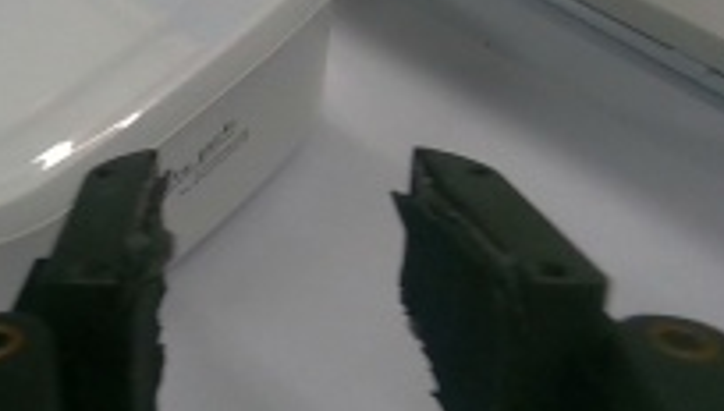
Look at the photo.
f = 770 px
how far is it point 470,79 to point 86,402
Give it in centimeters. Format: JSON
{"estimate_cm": 15.8}
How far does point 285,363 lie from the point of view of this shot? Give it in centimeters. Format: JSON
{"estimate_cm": 16.9}
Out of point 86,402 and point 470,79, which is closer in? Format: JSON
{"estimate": "point 86,402"}
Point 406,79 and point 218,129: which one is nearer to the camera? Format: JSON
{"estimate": "point 218,129"}
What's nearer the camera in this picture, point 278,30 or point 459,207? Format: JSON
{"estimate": "point 459,207"}
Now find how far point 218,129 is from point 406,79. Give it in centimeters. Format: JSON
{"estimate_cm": 7.6}
